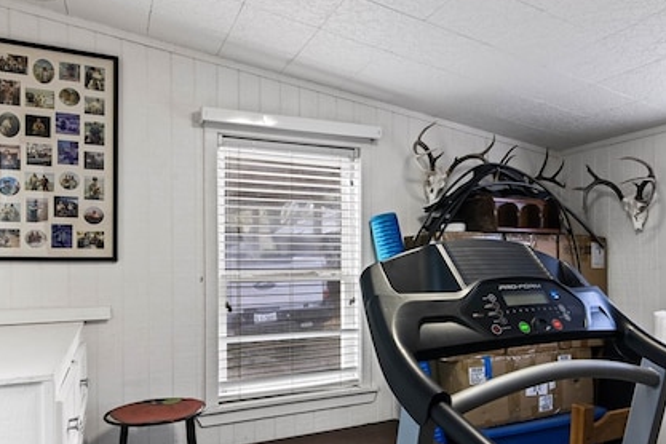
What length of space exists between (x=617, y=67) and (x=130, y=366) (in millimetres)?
2736

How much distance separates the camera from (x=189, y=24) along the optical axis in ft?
8.57

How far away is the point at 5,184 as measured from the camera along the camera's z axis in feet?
8.37

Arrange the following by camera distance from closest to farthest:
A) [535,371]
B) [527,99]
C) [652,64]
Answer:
1. [535,371]
2. [652,64]
3. [527,99]

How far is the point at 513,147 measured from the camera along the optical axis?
370cm

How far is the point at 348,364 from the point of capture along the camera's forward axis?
312 centimetres

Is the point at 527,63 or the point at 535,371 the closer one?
the point at 535,371

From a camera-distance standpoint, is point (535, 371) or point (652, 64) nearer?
point (535, 371)

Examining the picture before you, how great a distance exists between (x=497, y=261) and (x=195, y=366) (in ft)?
6.87

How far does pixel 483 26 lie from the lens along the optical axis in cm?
223

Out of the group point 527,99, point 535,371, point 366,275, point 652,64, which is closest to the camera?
point 535,371

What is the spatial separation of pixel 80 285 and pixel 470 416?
6.94ft

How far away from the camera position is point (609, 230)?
11.5 feet

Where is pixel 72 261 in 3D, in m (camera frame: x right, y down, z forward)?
(-1.22, 0.19, 2.63)

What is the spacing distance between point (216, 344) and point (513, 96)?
2097 millimetres

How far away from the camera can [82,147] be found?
269cm

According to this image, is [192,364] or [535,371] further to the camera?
[192,364]

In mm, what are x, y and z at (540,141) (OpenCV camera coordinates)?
(1466, -565, 3712)

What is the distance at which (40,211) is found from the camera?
2.59 metres

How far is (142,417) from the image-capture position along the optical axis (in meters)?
2.22

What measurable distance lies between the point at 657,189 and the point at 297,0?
242 cm

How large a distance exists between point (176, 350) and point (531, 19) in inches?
88.1

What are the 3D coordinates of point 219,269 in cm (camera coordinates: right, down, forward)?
(-59, 25, 288)
